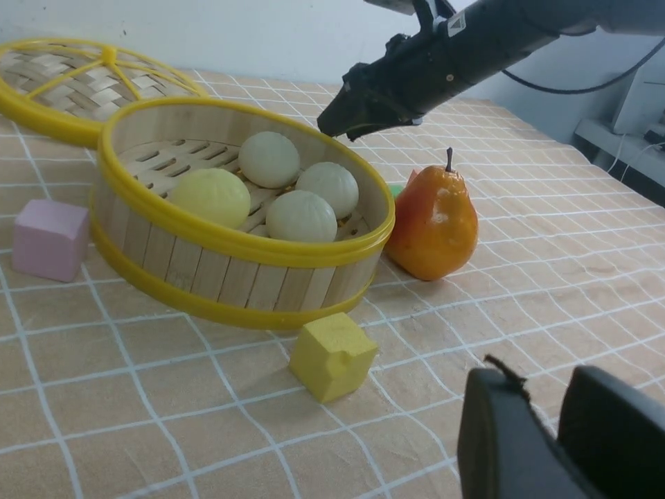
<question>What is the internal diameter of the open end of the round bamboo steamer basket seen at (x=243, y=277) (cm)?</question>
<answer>Around 21 cm.</answer>
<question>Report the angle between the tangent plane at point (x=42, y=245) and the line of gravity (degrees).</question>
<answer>Around 3 deg.</answer>
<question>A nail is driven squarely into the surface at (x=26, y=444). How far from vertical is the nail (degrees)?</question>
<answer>Around 0 deg.</answer>
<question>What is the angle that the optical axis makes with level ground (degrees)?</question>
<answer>Around 29 deg.</answer>
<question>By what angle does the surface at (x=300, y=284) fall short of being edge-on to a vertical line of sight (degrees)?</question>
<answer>Around 4 deg.</answer>
